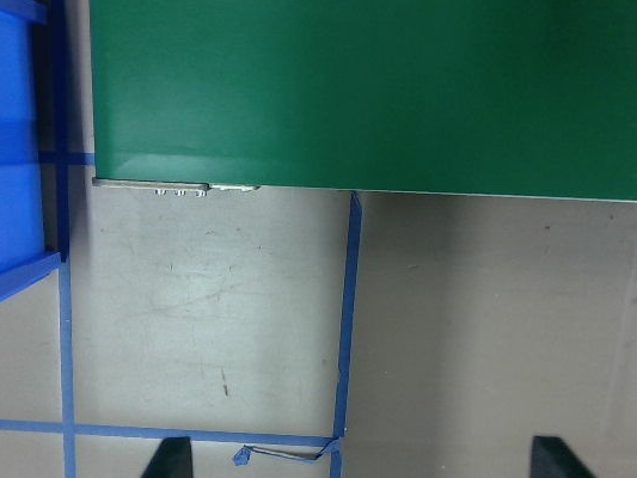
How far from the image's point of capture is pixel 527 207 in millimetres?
456

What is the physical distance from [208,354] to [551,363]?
0.981 feet

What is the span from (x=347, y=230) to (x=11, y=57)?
278 millimetres

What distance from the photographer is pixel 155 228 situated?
0.459 m

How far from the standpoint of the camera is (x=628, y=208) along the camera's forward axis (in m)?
0.457

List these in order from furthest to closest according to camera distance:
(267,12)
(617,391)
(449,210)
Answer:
(617,391) > (449,210) > (267,12)

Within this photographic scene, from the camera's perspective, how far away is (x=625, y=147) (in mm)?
379

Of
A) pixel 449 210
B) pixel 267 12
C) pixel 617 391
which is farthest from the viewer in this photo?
pixel 617 391

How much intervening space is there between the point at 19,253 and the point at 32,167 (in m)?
0.069

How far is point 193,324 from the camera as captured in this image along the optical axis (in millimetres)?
475

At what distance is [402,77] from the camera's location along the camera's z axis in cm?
37.0

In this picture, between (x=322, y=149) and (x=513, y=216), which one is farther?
(x=513, y=216)

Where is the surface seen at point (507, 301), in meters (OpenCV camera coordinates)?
(0.161, 0.054, 0.471)

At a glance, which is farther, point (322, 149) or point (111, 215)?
point (111, 215)

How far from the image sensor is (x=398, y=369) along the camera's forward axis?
1.582 feet

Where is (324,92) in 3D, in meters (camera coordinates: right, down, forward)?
(0.004, -0.098, 0.371)

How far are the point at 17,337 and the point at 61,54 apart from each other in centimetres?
23.9

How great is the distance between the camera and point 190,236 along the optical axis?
18.12 inches

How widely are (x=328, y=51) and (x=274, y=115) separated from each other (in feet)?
0.178

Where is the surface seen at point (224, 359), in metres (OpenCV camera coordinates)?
(-0.082, 0.104, 0.480)

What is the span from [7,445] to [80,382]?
93mm

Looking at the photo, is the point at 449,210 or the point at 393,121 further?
the point at 449,210

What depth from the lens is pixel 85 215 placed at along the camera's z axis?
45.7 cm
